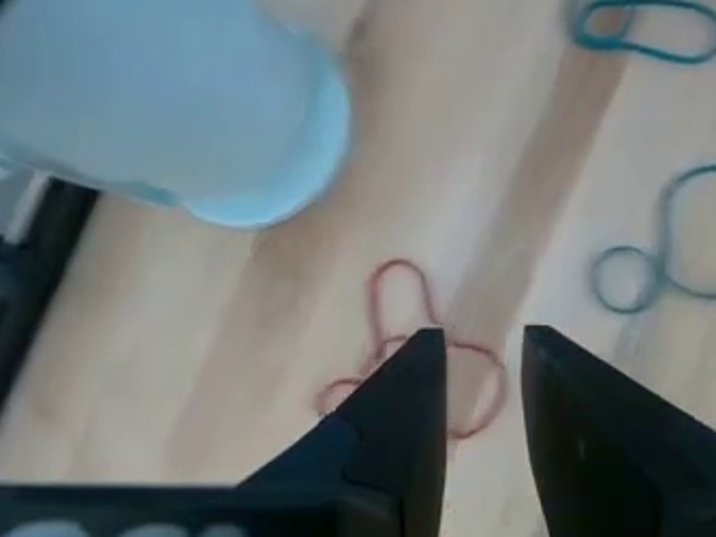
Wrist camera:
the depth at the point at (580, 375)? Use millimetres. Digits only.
85
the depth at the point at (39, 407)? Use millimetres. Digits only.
378
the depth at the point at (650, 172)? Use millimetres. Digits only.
289
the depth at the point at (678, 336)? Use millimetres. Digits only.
279
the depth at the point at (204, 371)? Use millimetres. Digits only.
350
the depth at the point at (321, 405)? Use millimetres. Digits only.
328
